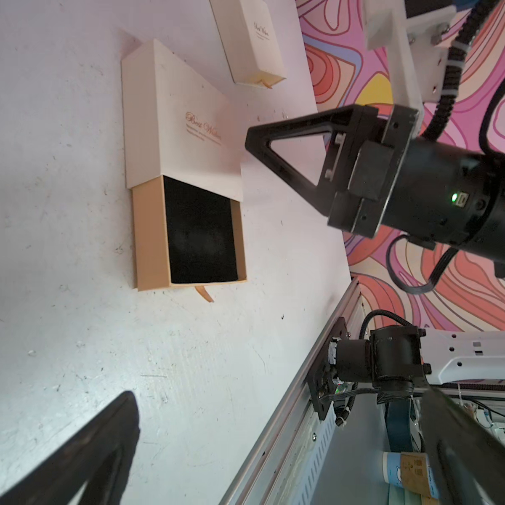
Is moving up or moving down in the wrist cam view what aims the gripper at the box near (241, 16)?
Up
how far sideways is the box near (241, 16) from the tool tip
Measure in centimeters.
3.8 centimetres to the left
Determine the axial distance between the fingertips and the box near (241, 16). Measure in centimeters.
32.8 centimetres
